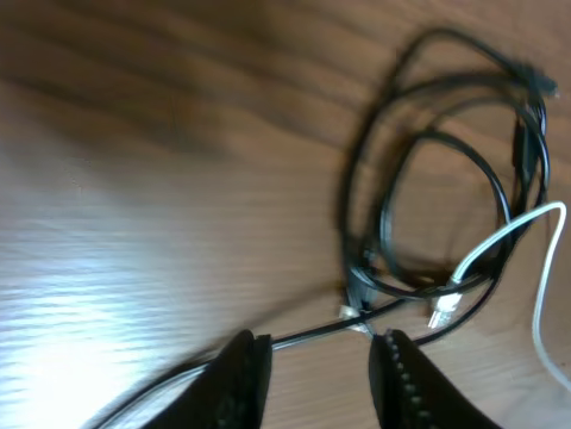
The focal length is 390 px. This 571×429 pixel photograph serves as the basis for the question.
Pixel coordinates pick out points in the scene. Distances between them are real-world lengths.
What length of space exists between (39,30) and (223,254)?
9.4 cm

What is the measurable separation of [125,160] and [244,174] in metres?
0.04

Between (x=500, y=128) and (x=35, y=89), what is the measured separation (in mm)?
217

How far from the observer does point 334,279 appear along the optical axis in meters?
0.19

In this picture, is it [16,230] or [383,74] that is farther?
[383,74]

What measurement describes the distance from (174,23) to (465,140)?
0.505 ft

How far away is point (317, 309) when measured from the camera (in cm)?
19.0

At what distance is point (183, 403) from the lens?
0.06 m

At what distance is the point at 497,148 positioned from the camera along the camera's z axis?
0.21m

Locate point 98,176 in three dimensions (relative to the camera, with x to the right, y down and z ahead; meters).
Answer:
(-0.062, -0.012, 0.135)

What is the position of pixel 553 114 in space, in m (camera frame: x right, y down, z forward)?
(0.170, -0.063, 0.228)

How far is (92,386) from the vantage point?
154mm

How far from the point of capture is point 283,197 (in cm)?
16.5

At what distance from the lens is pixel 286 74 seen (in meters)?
0.15

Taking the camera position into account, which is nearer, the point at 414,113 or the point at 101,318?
the point at 101,318

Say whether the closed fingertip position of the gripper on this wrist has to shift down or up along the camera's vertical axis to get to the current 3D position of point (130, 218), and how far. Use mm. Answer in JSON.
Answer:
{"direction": "up", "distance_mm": 32}

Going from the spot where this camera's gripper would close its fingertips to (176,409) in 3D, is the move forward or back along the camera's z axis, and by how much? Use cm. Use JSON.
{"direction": "back", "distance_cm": 3.5}

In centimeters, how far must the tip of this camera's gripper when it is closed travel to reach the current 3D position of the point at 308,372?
11.5

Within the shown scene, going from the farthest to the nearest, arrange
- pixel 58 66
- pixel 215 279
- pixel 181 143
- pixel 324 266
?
pixel 324 266 → pixel 215 279 → pixel 181 143 → pixel 58 66

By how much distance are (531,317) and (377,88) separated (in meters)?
0.23

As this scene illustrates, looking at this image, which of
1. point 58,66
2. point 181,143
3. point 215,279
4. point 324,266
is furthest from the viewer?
point 324,266

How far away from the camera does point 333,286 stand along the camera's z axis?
19.0 cm

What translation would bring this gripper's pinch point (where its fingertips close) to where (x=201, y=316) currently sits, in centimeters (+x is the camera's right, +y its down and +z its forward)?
(-4.3, 0.9, 7.0)

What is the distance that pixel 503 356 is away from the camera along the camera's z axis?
280 millimetres

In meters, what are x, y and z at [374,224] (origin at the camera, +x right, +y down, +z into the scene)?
(0.045, 0.005, 0.190)

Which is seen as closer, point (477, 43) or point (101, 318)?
point (101, 318)

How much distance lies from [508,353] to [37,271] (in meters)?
0.31
